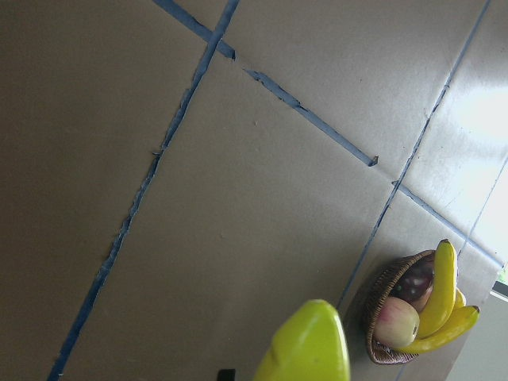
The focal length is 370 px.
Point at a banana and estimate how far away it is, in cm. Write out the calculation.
Pixel: (436, 313)
Endpoints: (430, 334), (453, 246)
Size in the image = √((453 − 430)² + (334 − 246)²) = 91 px
Actual size ≈ 15.8 cm
Distance from the camera = focal length × actual size ÷ size in the image = 370 × 15.8 ÷ 91 = 64.2 cm
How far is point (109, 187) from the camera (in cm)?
30.6
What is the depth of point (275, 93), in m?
0.381
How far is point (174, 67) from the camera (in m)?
0.308
